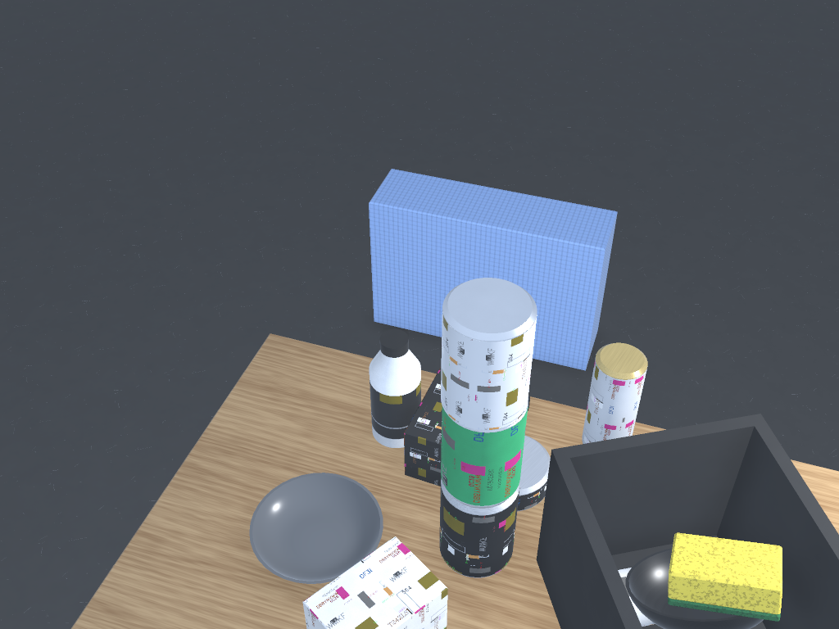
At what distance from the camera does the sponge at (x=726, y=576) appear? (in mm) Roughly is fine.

757 millimeters

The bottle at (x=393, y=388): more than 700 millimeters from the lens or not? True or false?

True

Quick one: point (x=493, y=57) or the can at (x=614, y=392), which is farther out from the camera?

Point (x=493, y=57)

